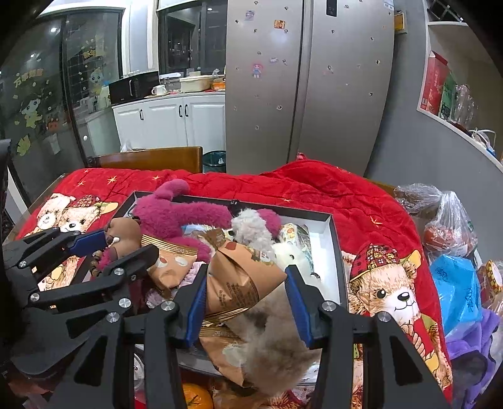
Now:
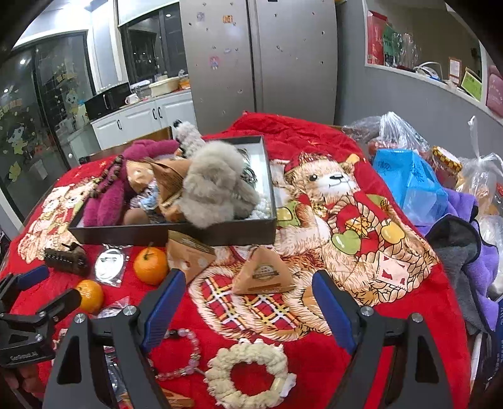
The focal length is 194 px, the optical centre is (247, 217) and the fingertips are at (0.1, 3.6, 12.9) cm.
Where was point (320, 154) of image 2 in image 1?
[387, 251]
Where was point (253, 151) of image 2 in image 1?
[314, 228]
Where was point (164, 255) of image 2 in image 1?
[209, 398]
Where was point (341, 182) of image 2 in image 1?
[406, 306]
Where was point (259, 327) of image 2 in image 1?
out of view
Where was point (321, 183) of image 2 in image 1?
[387, 304]
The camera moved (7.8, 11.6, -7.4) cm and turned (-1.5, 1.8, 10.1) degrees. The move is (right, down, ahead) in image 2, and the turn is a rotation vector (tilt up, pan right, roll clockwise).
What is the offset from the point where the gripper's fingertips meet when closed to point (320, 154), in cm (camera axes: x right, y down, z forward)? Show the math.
In image 1: (387, 251)
Lens distortion: too large to triangulate
Depth by eye ≈ 31.2 cm
Right of the camera ≈ 12.7 cm
Down from the camera ≈ -11.0 cm
From the fingertips = (right, down, depth) − fingertips = (12.7, -11.0, 31.2) − (0.1, 3.6, 12.9) = (12.6, -14.6, 18.3) cm
Between the fingers? no
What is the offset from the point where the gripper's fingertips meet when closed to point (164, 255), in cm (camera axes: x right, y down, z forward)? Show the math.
In image 1: (209, 398)
Lens distortion: too large to triangulate
Depth by eye ≈ 18.3 cm
Right of the camera ≈ -8.6 cm
Down from the camera ≈ 4.0 cm
From the fingertips = (right, down, depth) − fingertips = (-8.6, 4.0, 18.3) − (0.1, 3.6, 12.9) = (-8.7, 0.4, 5.4) cm
Between the fingers? no
